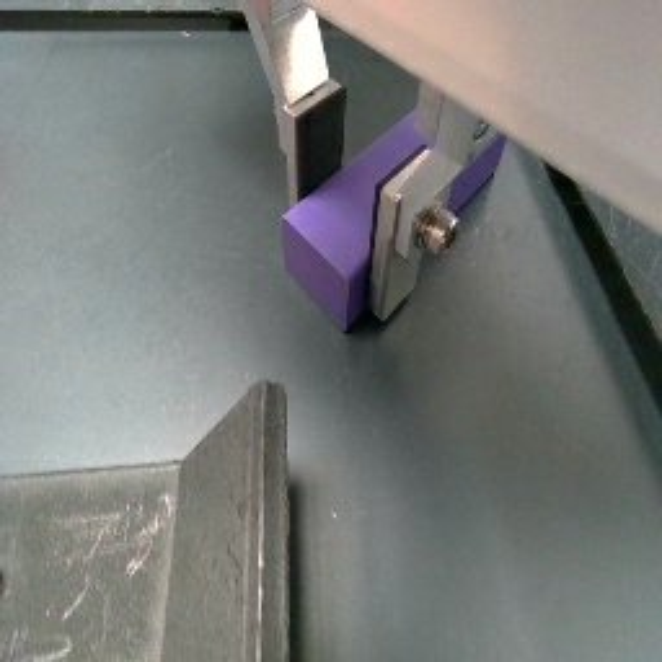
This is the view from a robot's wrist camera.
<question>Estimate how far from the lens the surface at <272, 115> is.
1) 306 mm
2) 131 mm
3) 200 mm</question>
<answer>3) 200 mm</answer>
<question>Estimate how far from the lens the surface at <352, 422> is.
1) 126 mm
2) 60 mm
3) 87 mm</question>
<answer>1) 126 mm</answer>
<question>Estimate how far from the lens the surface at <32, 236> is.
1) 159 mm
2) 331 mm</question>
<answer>1) 159 mm</answer>
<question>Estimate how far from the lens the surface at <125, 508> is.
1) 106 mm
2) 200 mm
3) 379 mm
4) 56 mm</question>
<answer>1) 106 mm</answer>
